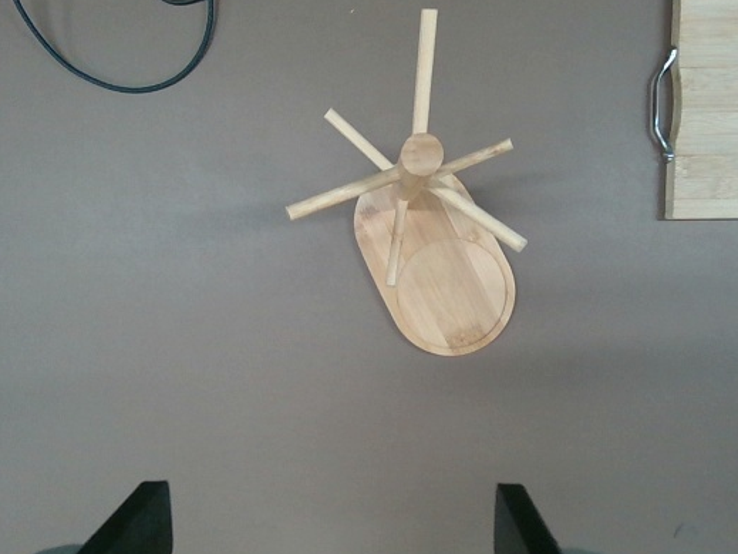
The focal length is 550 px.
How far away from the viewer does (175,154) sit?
602 millimetres

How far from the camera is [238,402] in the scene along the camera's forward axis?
2.019ft

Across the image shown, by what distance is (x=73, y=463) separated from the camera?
0.619m

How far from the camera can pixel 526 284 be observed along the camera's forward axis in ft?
1.994

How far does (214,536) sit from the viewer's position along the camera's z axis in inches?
24.56

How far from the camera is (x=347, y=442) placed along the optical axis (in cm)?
61.8

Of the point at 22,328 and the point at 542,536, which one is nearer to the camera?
the point at 542,536

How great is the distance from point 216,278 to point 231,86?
0.206 m

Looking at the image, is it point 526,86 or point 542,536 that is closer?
point 542,536

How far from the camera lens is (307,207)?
1.134ft

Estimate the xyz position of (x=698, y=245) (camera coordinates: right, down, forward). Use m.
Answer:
(0.362, -0.034, 0.605)

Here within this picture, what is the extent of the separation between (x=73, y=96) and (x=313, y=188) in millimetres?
276

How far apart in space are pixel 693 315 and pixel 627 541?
0.893ft

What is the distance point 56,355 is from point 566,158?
1.985 ft

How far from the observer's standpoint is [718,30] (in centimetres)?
57.7

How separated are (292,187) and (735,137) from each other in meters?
0.471

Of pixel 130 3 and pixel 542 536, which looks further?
pixel 130 3

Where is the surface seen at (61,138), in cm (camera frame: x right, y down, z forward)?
(-33.3, -14.9, 60.1)

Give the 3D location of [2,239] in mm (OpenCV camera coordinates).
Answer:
(-405, -41, 605)

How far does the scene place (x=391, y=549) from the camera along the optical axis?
0.624m

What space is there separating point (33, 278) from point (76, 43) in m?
0.257
